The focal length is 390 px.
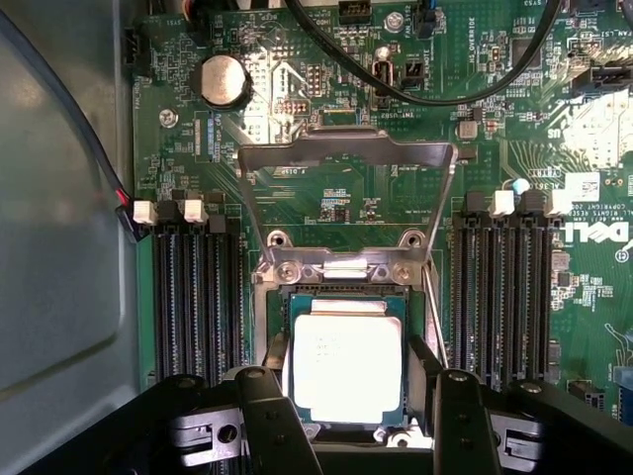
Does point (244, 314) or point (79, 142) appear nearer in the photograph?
point (79, 142)

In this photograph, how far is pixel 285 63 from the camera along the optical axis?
0.160 m

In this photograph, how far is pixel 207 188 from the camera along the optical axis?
0.541 ft

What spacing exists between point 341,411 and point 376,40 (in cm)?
14.8

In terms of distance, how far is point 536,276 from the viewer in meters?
0.153

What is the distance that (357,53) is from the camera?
0.516ft

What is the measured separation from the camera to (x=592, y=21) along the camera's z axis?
149 millimetres

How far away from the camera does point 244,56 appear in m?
0.161

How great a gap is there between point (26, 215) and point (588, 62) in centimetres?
20.5

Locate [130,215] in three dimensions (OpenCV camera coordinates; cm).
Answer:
(-7.4, -1.1, 15.4)

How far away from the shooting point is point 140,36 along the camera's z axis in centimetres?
15.8

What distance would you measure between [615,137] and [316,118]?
4.64 inches

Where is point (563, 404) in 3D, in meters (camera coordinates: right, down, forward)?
(0.058, 0.038, 0.090)

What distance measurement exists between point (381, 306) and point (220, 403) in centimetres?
7.7

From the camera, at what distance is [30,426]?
0.378 feet

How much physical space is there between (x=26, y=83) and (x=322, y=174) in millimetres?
102

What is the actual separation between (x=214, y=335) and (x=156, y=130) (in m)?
0.091

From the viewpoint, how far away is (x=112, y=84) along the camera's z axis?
156 mm

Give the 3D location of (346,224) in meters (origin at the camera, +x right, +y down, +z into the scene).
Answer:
(0.013, -0.007, 0.161)

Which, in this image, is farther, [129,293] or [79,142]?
[129,293]
